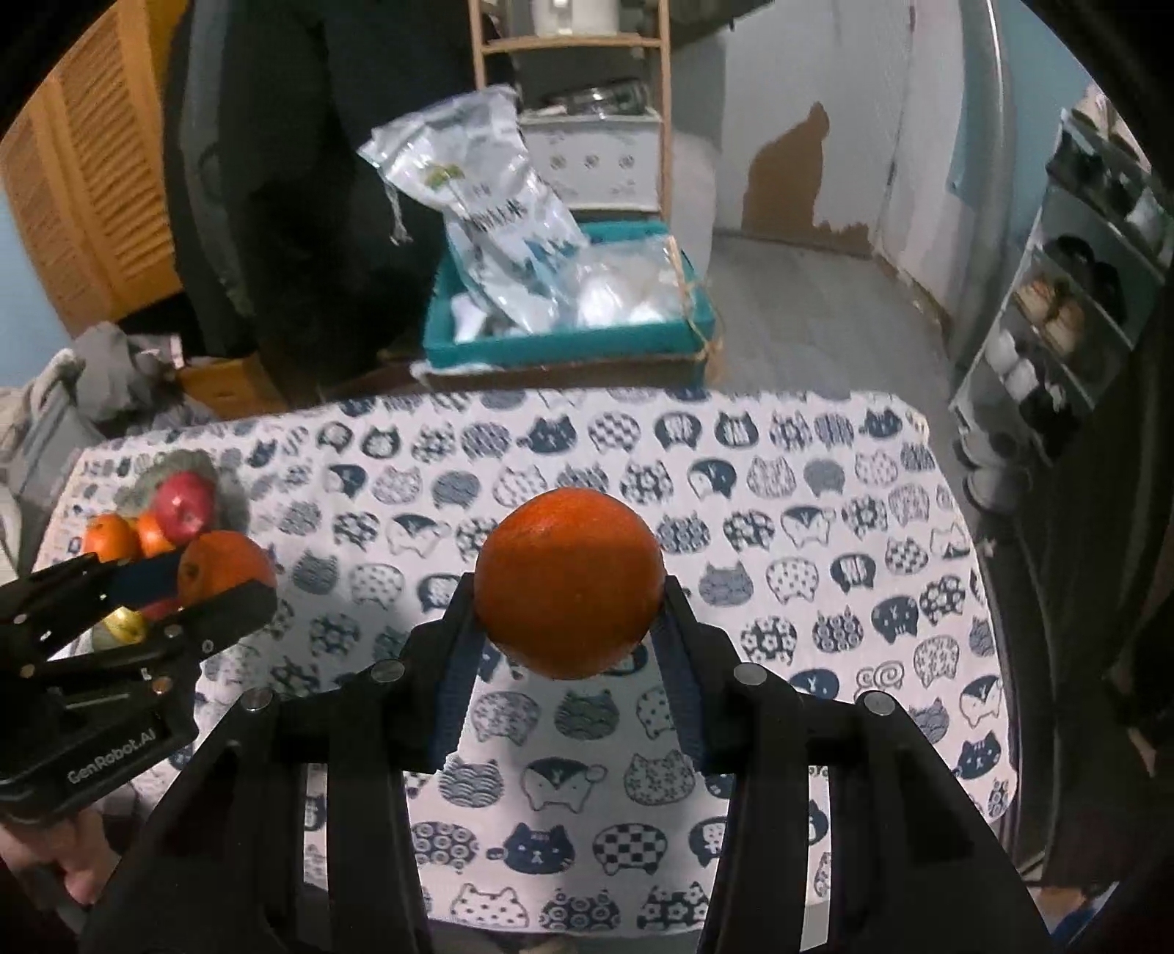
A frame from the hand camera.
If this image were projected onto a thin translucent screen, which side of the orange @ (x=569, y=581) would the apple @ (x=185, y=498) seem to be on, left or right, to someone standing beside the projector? Left
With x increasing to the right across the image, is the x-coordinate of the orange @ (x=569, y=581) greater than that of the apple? Yes
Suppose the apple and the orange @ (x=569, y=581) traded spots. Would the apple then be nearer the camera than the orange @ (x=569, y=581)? Yes
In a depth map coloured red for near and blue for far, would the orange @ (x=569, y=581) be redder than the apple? Yes
